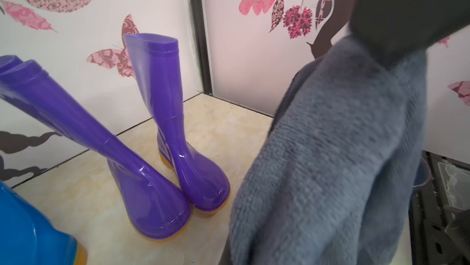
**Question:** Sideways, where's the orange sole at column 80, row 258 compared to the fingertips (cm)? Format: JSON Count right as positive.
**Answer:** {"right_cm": -25}

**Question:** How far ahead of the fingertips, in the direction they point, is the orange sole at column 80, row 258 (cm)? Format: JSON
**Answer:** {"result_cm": 8}

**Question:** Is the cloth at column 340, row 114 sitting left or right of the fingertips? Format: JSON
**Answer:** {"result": "right"}

